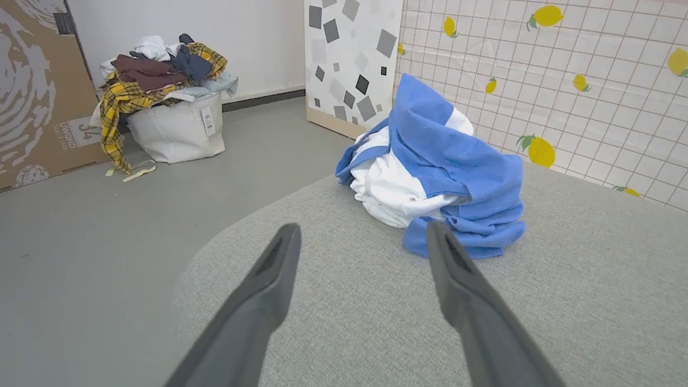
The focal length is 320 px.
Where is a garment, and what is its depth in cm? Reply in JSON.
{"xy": [431, 171], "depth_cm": 31.7}
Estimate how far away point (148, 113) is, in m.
1.159
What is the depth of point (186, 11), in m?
1.470
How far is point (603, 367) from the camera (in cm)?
21.5
